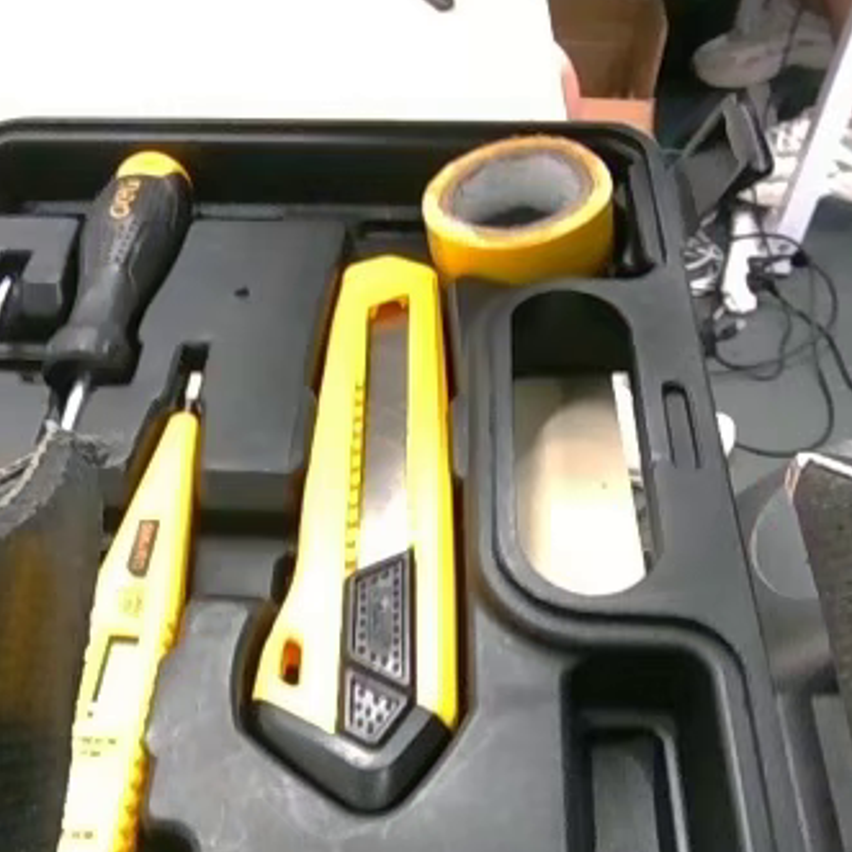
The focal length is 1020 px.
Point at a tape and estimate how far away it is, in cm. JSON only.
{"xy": [526, 243], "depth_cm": 23.2}
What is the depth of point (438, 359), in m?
0.23
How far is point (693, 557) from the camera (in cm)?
17.7
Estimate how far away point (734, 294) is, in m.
1.28
